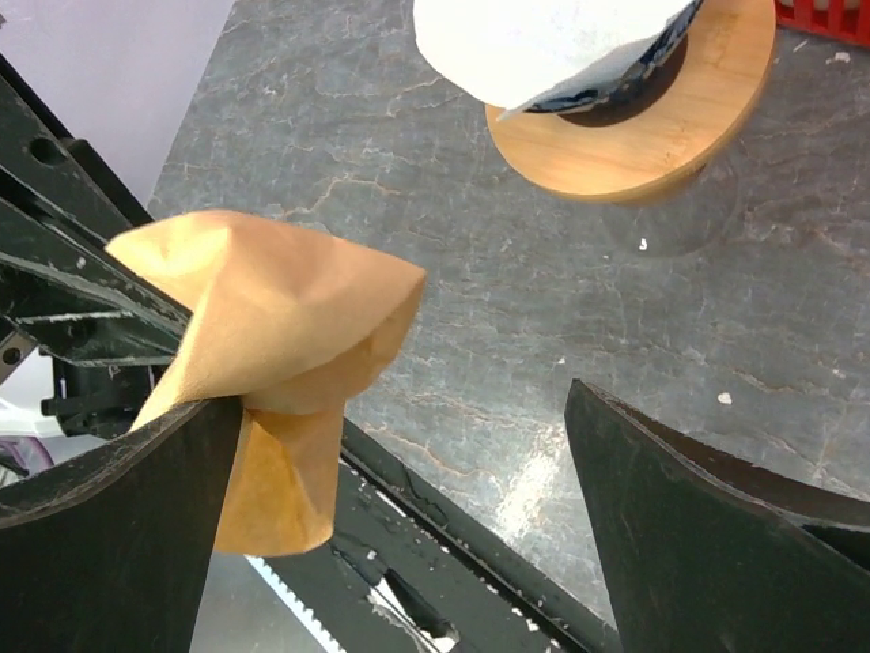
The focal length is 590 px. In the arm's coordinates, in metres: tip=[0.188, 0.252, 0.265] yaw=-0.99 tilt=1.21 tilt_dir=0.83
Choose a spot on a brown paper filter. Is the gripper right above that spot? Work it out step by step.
Brown paper filter: at (302, 299)
Going straight down, the gripper lands at: (635, 439)
Gap right in the picture ≈ -0.005 m
Gap up in the picture ≈ 0.019 m
Picture right, in the arm's axes = (cos(yaw), sin(yaw)) = (cos(-0.99), sin(-0.99)) = (0.549, -0.836)
Picture up, in the arm's axes = (-sin(yaw), cos(yaw)) = (0.836, 0.549)
Move = gap right × picture right + gap up × picture up = -0.005 × (0.549, -0.836) + 0.019 × (0.836, 0.549) = (0.013, 0.015) m
Goal = tip + move = (0.188, 0.252) + (0.013, 0.015) = (0.201, 0.267) m
Distance to move = √(0.013² + 0.015²) = 0.01985 m
Lined up (within 0.02 m)? 0.01985 < 0.02, so yes
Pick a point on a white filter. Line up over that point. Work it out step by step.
White filter: at (525, 51)
Going straight down, the gripper lands at: (635, 439)
Gap right in the picture ≈ 0.029 m (measured in the arm's xy plane; from this camera angle, the point appears left of the landing spot)
Gap up in the picture ≈ 0.111 m
Picture right, in the arm's axes = (cos(yaw), sin(yaw)) = (cos(-0.99), sin(-0.99)) = (0.549, -0.836)
Picture up, in the arm's axes = (-sin(yaw), cos(yaw)) = (0.836, 0.549)
Move = gap right × picture right + gap up × picture up = 0.029 × (0.549, -0.836) + 0.111 × (0.836, 0.549) = (0.109, 0.037) m
Goal = tip + move = (0.188, 0.252) + (0.109, 0.037) = (0.297, 0.289) m
Distance to move = √(0.109² + 0.037²) = 0.115 m
Lined up already (within 0.02 m)? 0.115 ≥ 0.02, so no
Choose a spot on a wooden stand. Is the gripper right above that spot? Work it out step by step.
Wooden stand: at (630, 162)
Going straight down, the gripper lands at: (635, 439)
Gap right in the picture ≈ 0.042 m
Gap up in the picture ≈ 0.103 m
Picture right, in the arm's axes = (cos(yaw), sin(yaw)) = (cos(-0.99), sin(-0.99)) = (0.549, -0.836)
Picture up, in the arm's axes = (-sin(yaw), cos(yaw)) = (0.836, 0.549)
Move = gap right × picture right + gap up × picture up = 0.042 × (0.549, -0.836) + 0.103 × (0.836, 0.549) = (0.109, 0.021) m
Goal = tip + move = (0.188, 0.252) + (0.109, 0.021) = (0.297, 0.273) m
Distance to move = √(0.109² + 0.021²) = 0.111 m
Lined up (within 0.02 m)? 0.111 ≥ 0.02, so no
